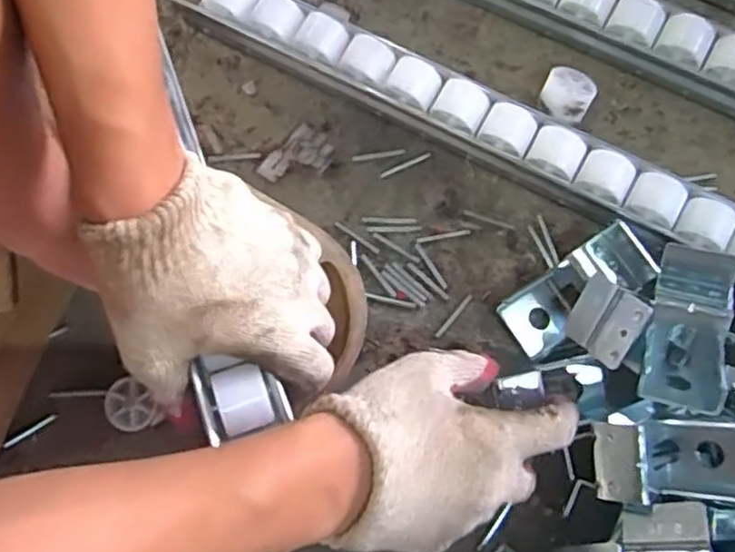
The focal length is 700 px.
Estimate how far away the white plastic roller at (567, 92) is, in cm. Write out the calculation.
Opposite edges: (579, 71), (555, 119)
Physical size ≈ 3.8 cm
Apparent size = √((579 - 555)² + (119 - 71)²) = 54 px
Distance = focal length × physical size / apparent size = 700 × 3.8 / 54 = 49.3 cm
